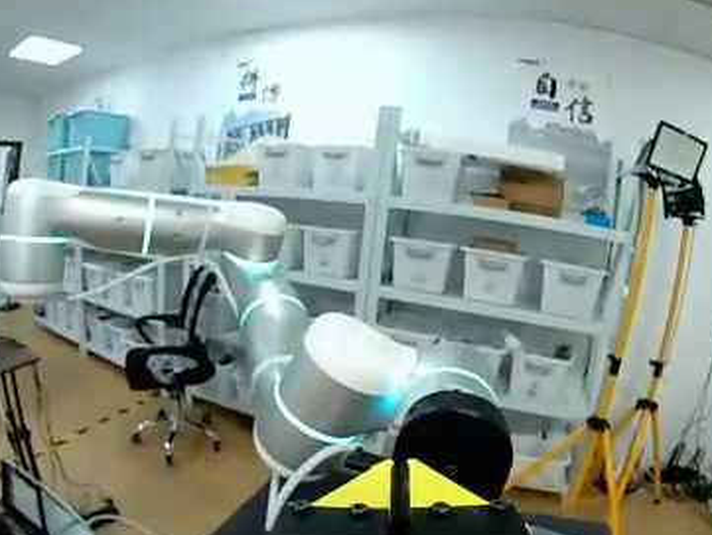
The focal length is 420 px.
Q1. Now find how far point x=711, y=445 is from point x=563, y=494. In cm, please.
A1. approximately 118 centimeters

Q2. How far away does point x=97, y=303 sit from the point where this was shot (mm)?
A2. approximately 2859 millimeters

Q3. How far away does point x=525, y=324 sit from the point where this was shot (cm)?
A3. approximately 203 centimeters

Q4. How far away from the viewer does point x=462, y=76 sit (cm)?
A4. approximately 222 centimeters

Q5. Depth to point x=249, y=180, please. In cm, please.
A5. approximately 225 centimeters

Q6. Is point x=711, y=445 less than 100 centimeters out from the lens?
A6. no

